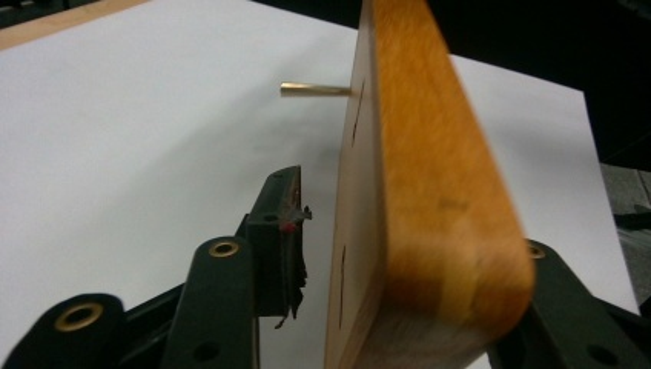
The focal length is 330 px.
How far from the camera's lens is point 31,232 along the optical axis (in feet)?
0.565

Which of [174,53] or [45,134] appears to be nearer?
[45,134]

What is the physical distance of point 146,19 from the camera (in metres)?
0.371

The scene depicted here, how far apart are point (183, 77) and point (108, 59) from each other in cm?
7.5

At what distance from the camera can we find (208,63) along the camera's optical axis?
316 millimetres

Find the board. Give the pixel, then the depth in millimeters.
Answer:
[430,177], 60 millimeters

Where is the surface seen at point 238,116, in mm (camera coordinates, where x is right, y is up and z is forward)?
(-69, 54, 264)

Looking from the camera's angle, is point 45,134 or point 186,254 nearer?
point 186,254

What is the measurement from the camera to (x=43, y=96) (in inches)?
9.95

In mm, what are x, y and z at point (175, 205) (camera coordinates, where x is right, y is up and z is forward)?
(-88, -12, 195)

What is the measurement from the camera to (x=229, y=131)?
0.249m

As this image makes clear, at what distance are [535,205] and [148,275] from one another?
24.5 cm

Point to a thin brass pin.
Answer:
[315, 89]

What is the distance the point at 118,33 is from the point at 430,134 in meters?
0.385

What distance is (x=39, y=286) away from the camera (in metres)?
0.154

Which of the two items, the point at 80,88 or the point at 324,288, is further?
the point at 80,88

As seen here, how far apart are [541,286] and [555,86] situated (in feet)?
1.297

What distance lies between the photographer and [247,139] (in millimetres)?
246

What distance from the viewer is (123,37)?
0.333m
